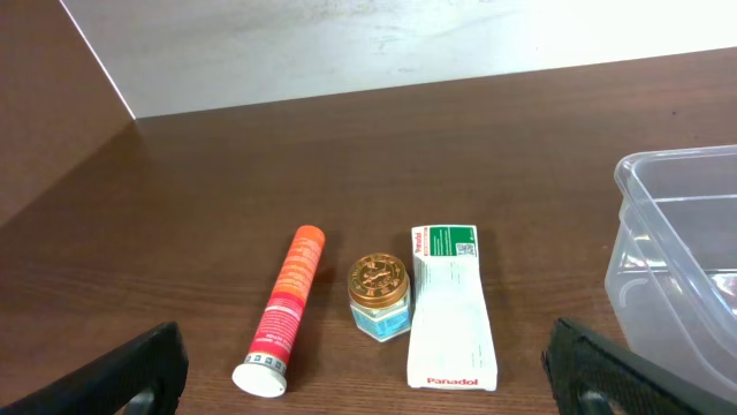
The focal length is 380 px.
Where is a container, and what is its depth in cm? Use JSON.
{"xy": [380, 295], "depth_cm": 23.3}
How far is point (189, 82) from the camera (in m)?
0.632
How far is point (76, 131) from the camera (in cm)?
58.9
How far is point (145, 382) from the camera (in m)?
0.079
